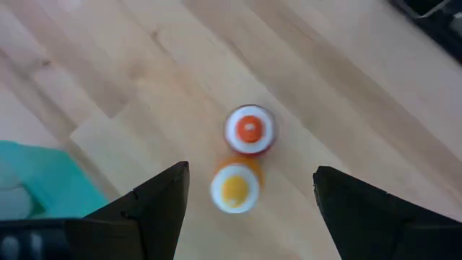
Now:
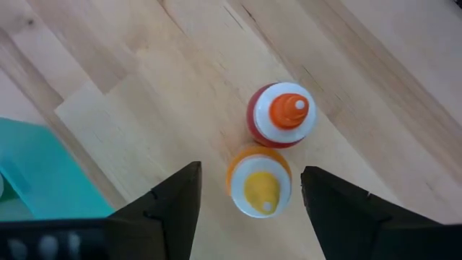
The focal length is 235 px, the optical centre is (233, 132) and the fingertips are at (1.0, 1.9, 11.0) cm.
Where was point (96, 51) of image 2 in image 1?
[101, 83]
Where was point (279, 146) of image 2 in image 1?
[250, 155]
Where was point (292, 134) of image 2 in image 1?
[256, 146]
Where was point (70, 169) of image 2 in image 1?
[85, 185]
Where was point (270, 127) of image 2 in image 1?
[238, 142]
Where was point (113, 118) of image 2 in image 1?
[120, 138]
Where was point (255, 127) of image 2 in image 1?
[228, 142]
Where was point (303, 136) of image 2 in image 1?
[266, 146]
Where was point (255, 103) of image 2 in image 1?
[227, 123]
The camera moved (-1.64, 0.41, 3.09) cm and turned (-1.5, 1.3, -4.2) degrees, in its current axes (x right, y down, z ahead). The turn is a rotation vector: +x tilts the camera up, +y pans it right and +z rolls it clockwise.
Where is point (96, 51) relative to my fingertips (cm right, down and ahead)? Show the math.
Same point in image 1: (101, 83)
Lens distortion: small
Without the rotation = (101, 83) rotated by (1.5, -1.3, 4.2) degrees = (97, 66)
Disparity in y = 66 - 51 = 15 px
Pixels from centre = 66 - 132 = -66 px
Depth = (focal length * move down - pixels from centre * move ahead) / disparity = (235 * 0.41 - (-66) * 3.09) / 15 = (96.35 - (-203.94)) / 15 = 300.29 / 15 = 20.0 cm
Right of the camera: about -11.8 cm
Down from the camera: about -7.0 cm
From the fingertips = (right, down, depth) - fingertips = (-11.8, -7.0, 20.0) - (1.0, 1.9, 11.0) = (-12.8, -8.9, 9.0) cm
If I closed now, would that point be between the fingertips? no
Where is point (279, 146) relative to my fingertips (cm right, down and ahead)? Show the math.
Same point in image 1: (250, 155)
Lens distortion: small
Without the rotation = (250, 155) rotated by (1.5, -1.3, 4.2) degrees = (243, 150)
Disparity in x = 243 - 279 = -36 px
Pixels from centre = 243 - 233 = 10 px
Depth = (focal length * move right - pixels from centre * move ahead) / disparity = (235 * (-1.64) - 10 * 3.09) / (-36) = (-385.4 - 30.9) / (-36) = -416.3 / (-36) = 11.6 cm
Right of the camera = (x - centre x) * depth / focal length = (279 - 233) * 11.6 / 235 = 2.3 cm
Down from the camera = (y - centre y) * depth / focal length = (146 - 132) * 11.6 / 235 = 0.7 cm
From the fingertips = (right, down, depth) - fingertips = (2.3, 0.7, 11.6) - (1.0, 1.9, 11.0) = (1.3, -1.2, 0.6) cm
If I closed now, would that point be between the fingertips? maybe
